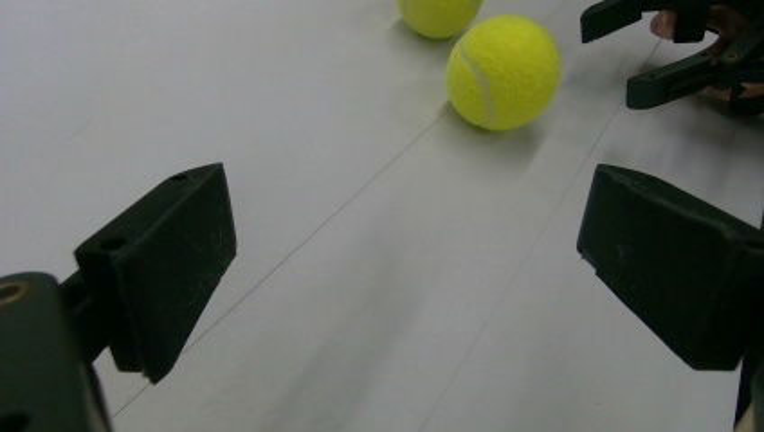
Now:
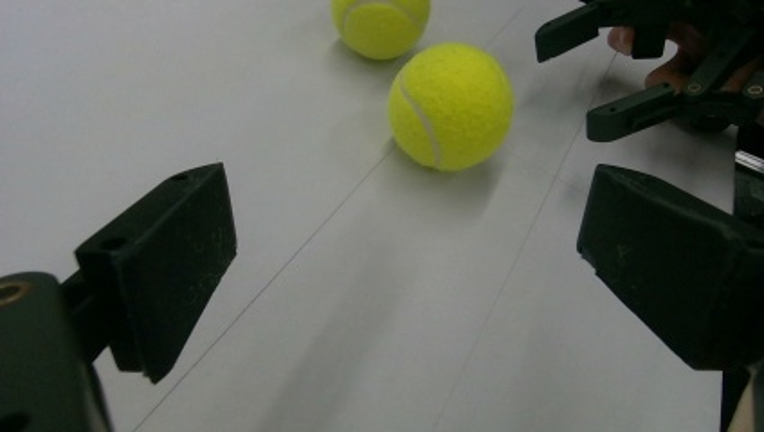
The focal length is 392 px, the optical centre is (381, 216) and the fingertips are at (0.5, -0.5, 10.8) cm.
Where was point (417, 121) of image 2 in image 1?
[474, 79]
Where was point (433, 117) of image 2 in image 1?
[489, 75]
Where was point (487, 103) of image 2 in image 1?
[538, 64]
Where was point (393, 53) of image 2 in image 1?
[450, 31]
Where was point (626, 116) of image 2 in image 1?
[664, 84]
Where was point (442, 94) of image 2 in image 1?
[498, 55]
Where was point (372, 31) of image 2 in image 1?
[432, 10]
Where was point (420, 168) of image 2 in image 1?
[471, 127]
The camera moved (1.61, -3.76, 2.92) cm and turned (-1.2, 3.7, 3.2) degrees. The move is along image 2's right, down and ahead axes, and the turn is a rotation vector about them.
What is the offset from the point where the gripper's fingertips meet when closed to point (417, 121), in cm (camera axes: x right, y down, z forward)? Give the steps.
Same point in image 1: (474, 79)
Lens distortion: small
Without the rotation = (474, 79) rotated by (1.2, -3.7, -3.2) degrees = (440, 67)
Parallax in y = 67 - 121 = -54 px
Pixels from centre = 67 - 216 = -149 px
Depth = (focal length · move down - pixels from centre · move ahead) / parallax = (392 · (-3.76) - (-149) · 2.92) / (-54) = (-1473.92 - (-435.08)) / (-54) = -1038.84 / (-54) = 19.2 cm
Right of the camera = (x - centre x) · depth / focal length = (417 - 381) · 19.2 / 392 = 1.8 cm
Down from the camera = (y - centre y) · depth / focal length = (121 - 216) · 19.2 / 392 = -4.7 cm
Offset = (right, down, depth) - fingertips = (1.8, -4.7, 19.2) - (0.5, -0.5, 10.8) = (1.3, -4.2, 8.4) cm
Between the fingers? no
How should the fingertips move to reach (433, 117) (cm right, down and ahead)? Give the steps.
Same point in image 1: (489, 75)
Lens distortion: small
Without the rotation = (489, 75) rotated by (1.2, -3.7, -3.2) degrees = (455, 63)
Parallax in y = 63 - 117 = -54 px
Pixels from centre = 63 - 216 = -153 px
Depth = (focal length · move down - pixels from centre · move ahead) / parallax = (392 · (-3.76) - (-153) · 2.92) / (-54) = (-1473.92 - (-446.76)) / (-54) = -1027.16 / (-54) = 19.0 cm
Right of the camera = (x - centre x) · depth / focal length = (433 - 381) · 19.0 / 392 = 2.5 cm
Down from the camera = (y - centre y) · depth / focal length = (117 - 216) · 19.0 / 392 = -4.8 cm
Offset = (right, down, depth) - fingertips = (2.5, -4.8, 19.0) - (0.5, -0.5, 10.8) = (2.0, -4.3, 8.2) cm
Between the fingers? no
